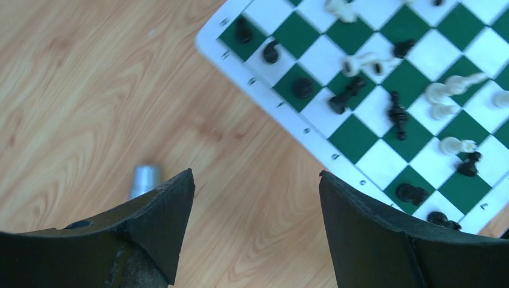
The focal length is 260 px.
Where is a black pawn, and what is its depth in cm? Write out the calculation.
Position in the image: (242, 30)
Edge pixels: (236, 20), (248, 42)
Size in pixels = sqrt((248 - 236)**2 + (42 - 20)**2) = 25 px
Actual size ~ 2.4 cm
Depth = focal length * actual size / size in pixels = 260 * 2.4 / 25 = 25.0 cm
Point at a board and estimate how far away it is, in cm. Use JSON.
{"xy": [458, 31], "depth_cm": 24.7}
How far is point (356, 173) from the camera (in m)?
0.253
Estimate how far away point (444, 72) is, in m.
0.248
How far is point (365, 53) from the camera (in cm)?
25.2
